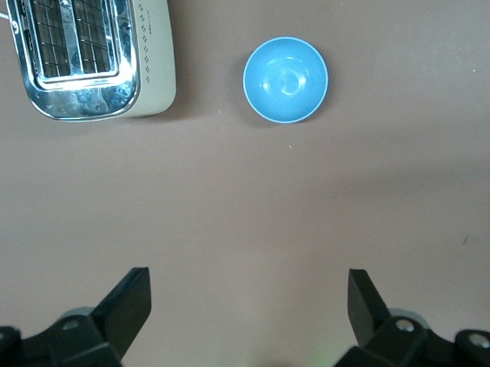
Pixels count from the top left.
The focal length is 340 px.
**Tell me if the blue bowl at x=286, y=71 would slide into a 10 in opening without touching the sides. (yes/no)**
Yes.

